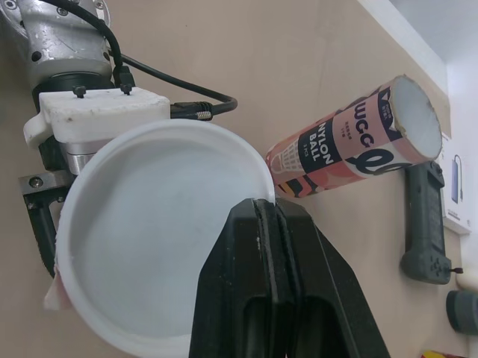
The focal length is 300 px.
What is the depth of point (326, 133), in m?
0.24
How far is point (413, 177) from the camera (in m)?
0.44
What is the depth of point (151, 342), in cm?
8.9
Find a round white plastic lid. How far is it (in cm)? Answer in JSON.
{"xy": [146, 208], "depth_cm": 10.2}
